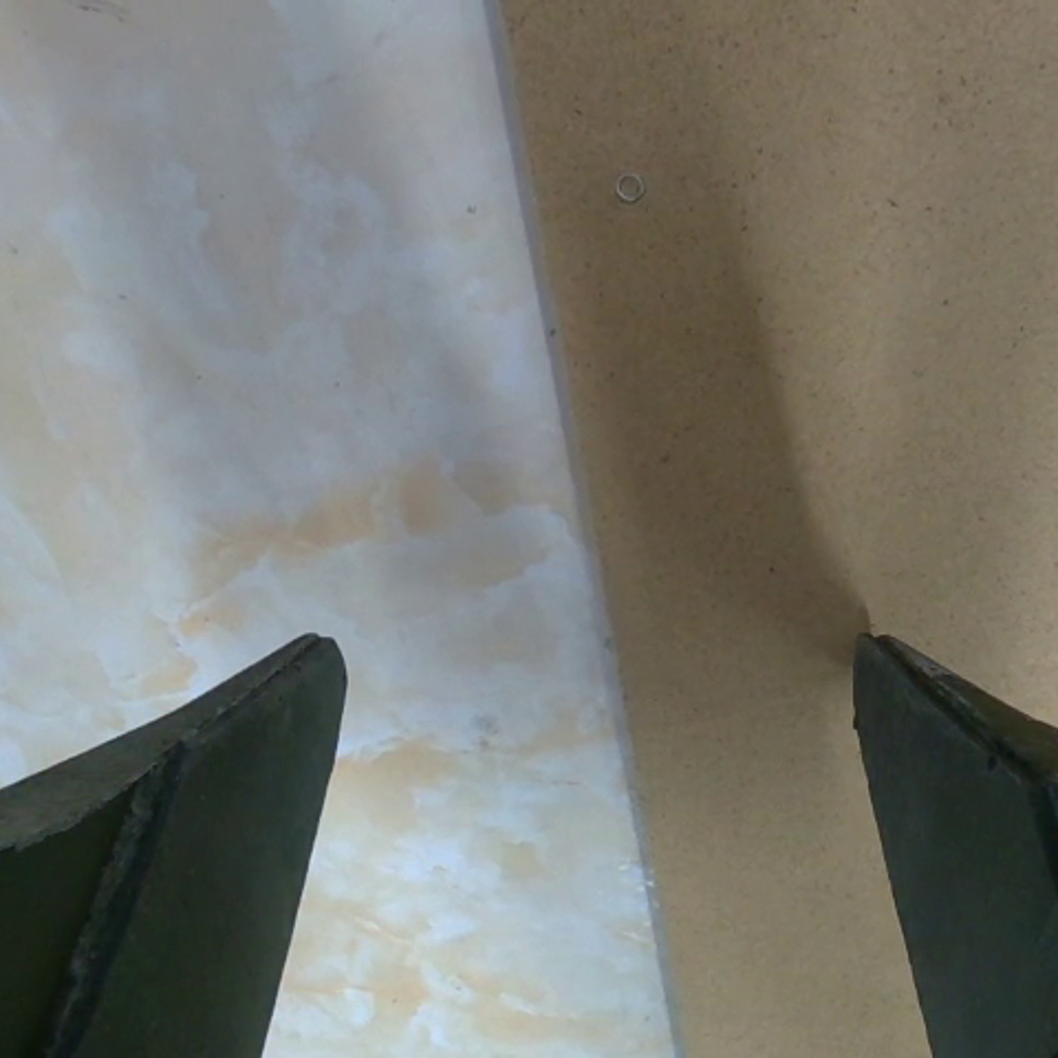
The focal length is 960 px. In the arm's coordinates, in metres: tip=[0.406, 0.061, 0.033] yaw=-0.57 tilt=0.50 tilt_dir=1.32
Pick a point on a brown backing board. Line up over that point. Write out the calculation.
Brown backing board: pixel (1037, 307)
Spot straight below the gripper: (606, 620)
Gap right in the picture ≈ 0.058 m
Gap up in the picture ≈ 0.054 m
Picture right, in the arm's axes = (cos(yaw), sin(yaw)) = (cos(-0.57), sin(-0.57)) = (0.842, -0.540)
Picture up, in the arm's axes = (-sin(yaw), cos(yaw)) = (0.540, 0.842)
Move = gap right × picture right + gap up × picture up = 0.058 × (0.842, -0.540) + 0.054 × (0.540, 0.842) = (0.078, 0.014) m
New position = tip + move = (0.406, 0.061) + (0.078, 0.014) = (0.484, 0.075) m
Length of the move = √(0.078² + 0.014²) = 0.079 m
Already lined up (within 0.02 m)? 0.079 ≥ 0.02, so no
